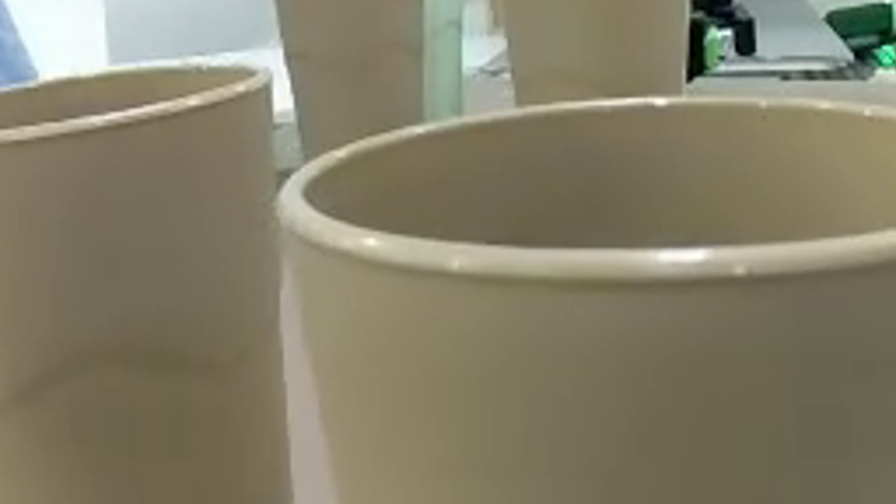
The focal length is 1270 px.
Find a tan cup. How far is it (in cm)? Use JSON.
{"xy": [593, 33], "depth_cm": 53.4}
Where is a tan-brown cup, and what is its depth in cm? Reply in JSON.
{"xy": [82, 243], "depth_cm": 22.5}
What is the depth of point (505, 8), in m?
0.553
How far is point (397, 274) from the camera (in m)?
0.104
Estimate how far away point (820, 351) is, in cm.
9.7
